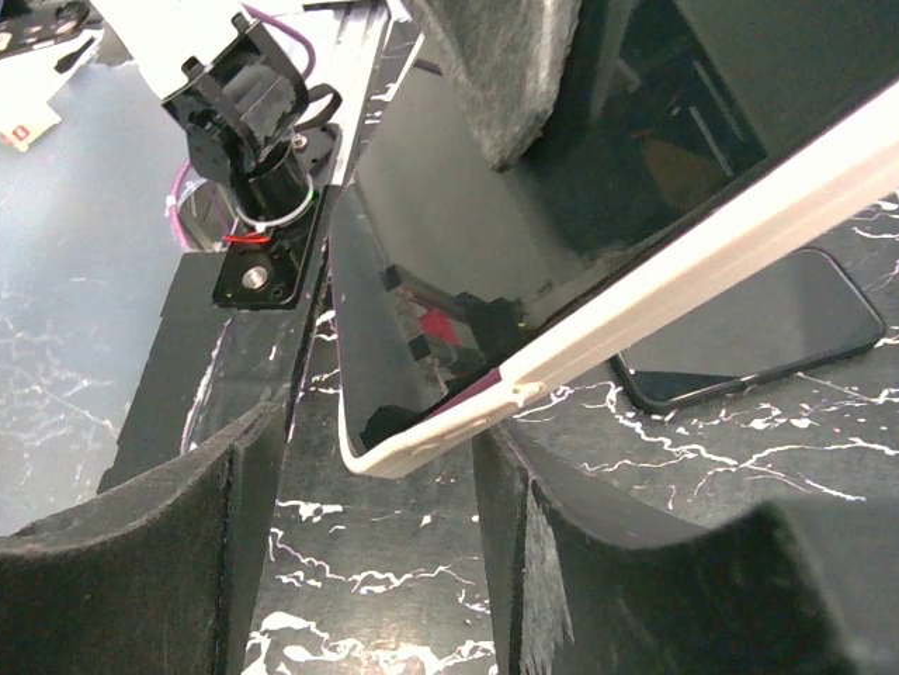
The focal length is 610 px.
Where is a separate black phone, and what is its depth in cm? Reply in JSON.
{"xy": [792, 319], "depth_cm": 36.0}
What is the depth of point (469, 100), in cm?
8.4
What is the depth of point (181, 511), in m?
0.081
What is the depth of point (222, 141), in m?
0.392
